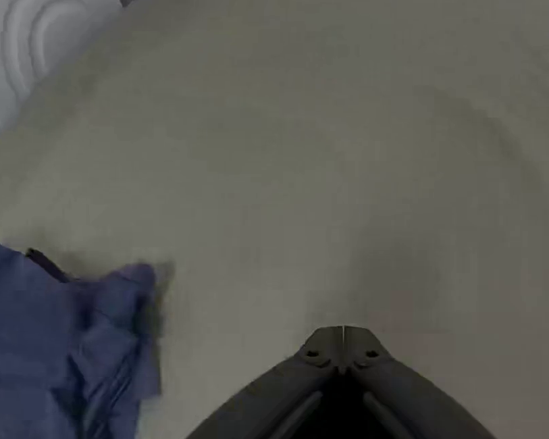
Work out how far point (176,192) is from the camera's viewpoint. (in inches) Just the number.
12.5

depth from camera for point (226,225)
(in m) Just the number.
0.279

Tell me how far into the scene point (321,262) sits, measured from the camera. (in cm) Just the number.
23.6

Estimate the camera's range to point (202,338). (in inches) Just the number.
9.0

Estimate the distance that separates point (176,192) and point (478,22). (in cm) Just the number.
37.7

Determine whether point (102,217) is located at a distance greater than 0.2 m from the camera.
yes

